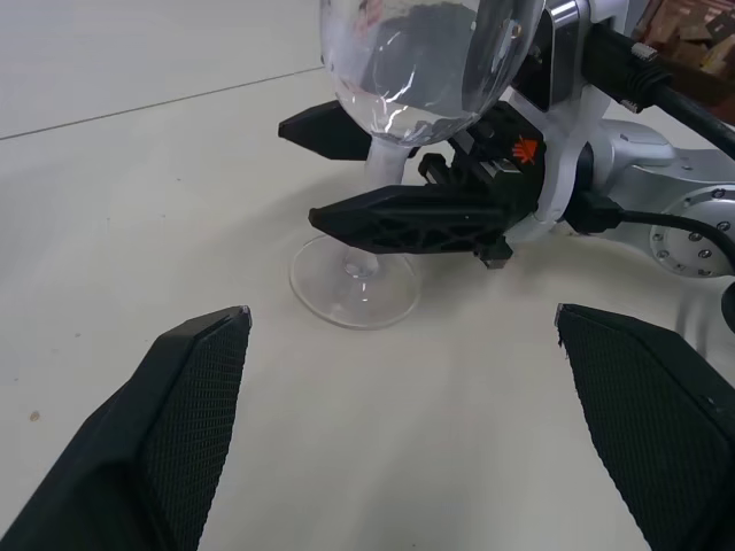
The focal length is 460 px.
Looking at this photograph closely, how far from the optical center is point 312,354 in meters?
0.201

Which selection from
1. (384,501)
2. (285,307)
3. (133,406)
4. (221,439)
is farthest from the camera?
(285,307)

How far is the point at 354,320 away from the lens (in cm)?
21.9

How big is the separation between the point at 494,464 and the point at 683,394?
134 mm

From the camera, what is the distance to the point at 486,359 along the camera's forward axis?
22.0cm

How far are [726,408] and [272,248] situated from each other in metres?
0.206

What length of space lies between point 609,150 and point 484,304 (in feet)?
0.327

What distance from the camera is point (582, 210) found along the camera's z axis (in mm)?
218

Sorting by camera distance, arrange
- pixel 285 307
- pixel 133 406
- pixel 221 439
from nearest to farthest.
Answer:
pixel 133 406, pixel 221 439, pixel 285 307

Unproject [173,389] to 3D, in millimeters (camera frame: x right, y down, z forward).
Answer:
(-28, 16, 65)

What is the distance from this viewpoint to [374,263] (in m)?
0.250

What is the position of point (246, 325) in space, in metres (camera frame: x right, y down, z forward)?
(-0.027, 0.010, 0.103)

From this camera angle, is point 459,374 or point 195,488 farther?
point 459,374

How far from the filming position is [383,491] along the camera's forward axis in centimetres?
16.6

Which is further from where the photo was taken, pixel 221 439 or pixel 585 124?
pixel 585 124

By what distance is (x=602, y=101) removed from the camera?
0.596 ft

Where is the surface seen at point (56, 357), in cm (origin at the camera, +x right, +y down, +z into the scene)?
(-11.9, 3.0, 17.3)

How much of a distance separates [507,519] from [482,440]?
0.102 feet

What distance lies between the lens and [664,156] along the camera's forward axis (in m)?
0.231

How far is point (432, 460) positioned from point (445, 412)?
0.075ft

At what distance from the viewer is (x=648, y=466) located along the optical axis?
0.073m

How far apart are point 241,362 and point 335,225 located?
83 millimetres

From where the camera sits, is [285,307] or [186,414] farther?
[285,307]
